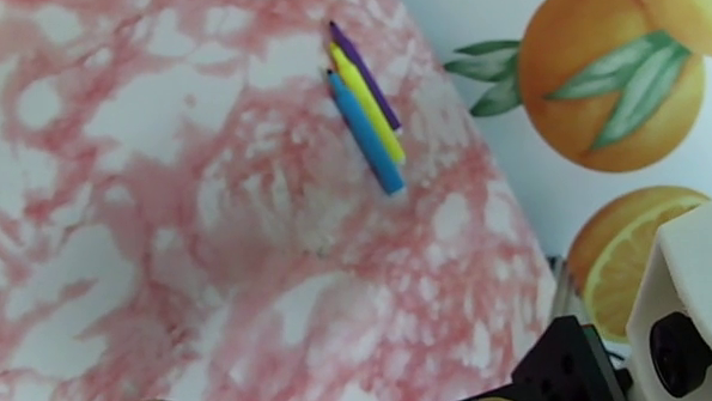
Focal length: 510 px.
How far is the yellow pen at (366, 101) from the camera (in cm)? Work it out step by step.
Real size ~ 12.0 cm
Edge pixels: (330, 44), (404, 160)
Size in the image = sqrt((404 - 330)**2 + (160 - 44)**2) = 138 px
Depth = focal length * real size / size in the image = 510 * 12.0 / 138 = 44.3 cm
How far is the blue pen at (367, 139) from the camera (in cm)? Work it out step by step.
Real size ~ 11.7 cm
Edge pixels: (327, 71), (397, 190)
Size in the image = sqrt((397 - 327)**2 + (190 - 71)**2) = 138 px
Depth = focal length * real size / size in the image = 510 * 11.7 / 138 = 43.2 cm
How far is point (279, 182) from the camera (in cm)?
34.7
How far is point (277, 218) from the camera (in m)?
0.334
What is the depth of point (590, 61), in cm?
57.3
